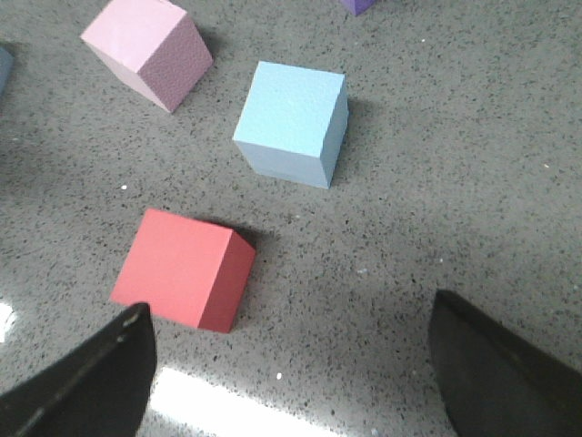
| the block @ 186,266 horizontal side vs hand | left |
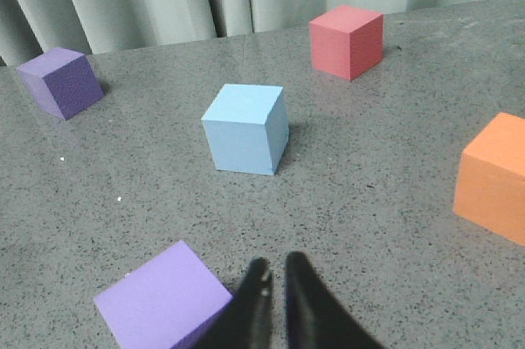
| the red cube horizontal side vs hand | right |
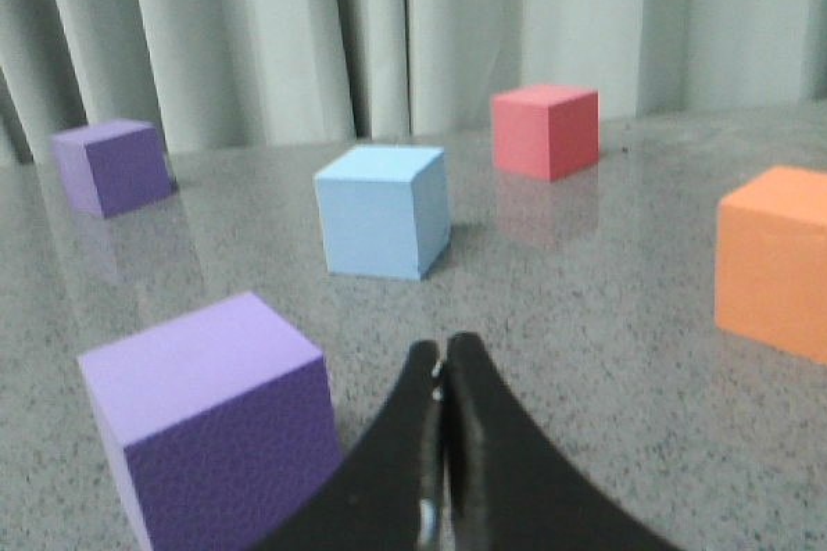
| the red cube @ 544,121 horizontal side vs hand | right |
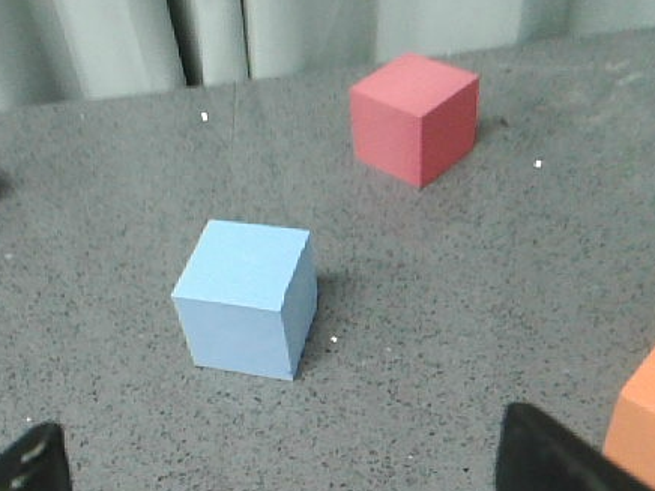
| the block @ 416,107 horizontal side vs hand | right |
